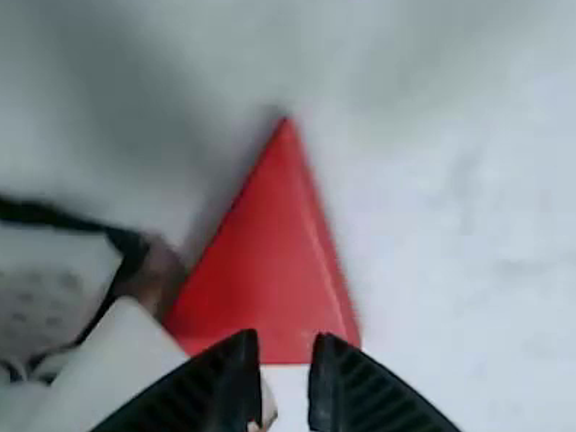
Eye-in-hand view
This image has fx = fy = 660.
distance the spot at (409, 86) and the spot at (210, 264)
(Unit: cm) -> The direct distance between the spot at (409, 86) and the spot at (210, 264) works out to 6.7 centimetres.
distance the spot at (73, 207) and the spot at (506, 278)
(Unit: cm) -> The direct distance between the spot at (73, 207) and the spot at (506, 278) works out to 11.2 centimetres.
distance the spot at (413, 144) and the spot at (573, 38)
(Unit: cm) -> The direct distance between the spot at (413, 144) and the spot at (573, 38) works out to 3.7 centimetres.
